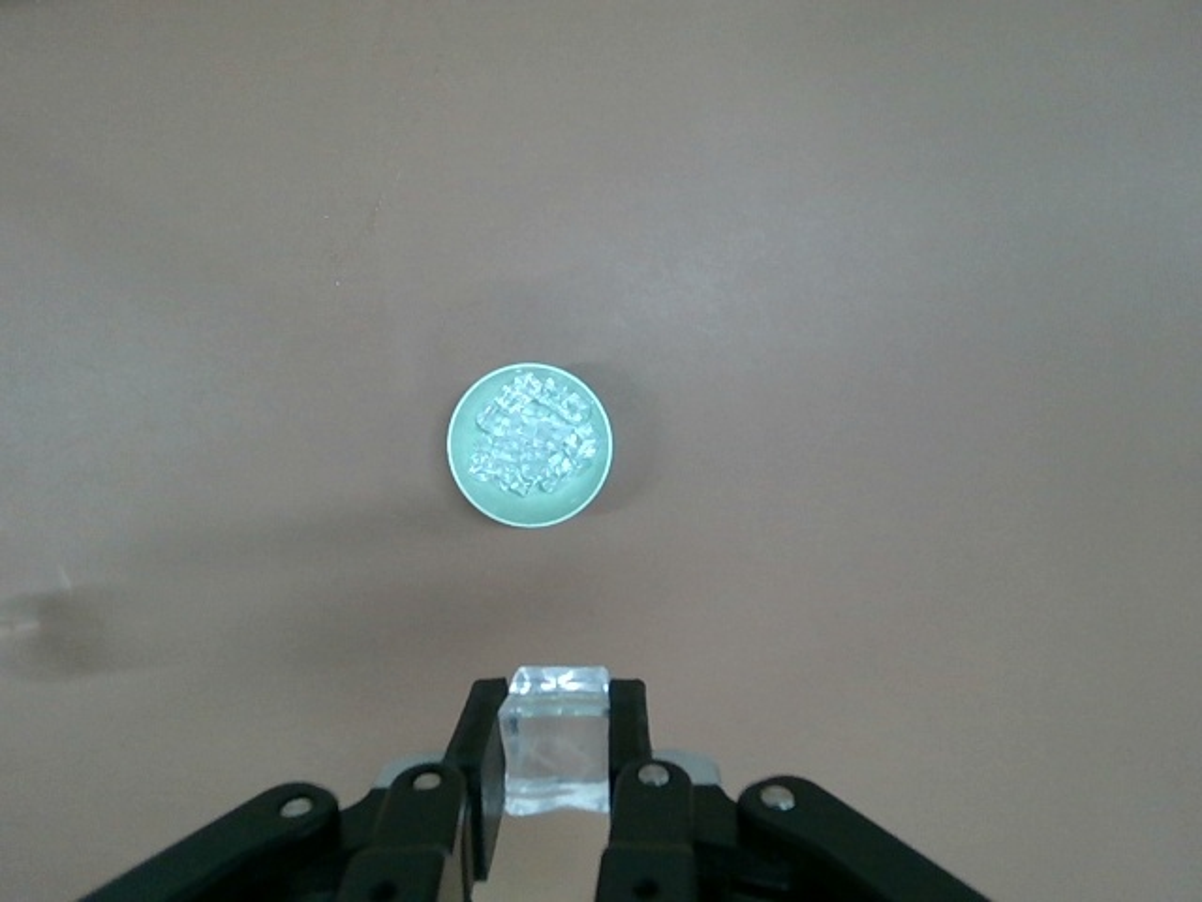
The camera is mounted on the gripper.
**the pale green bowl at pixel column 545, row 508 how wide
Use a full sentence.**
For the pale green bowl at pixel column 545, row 508, the width is 135 mm.

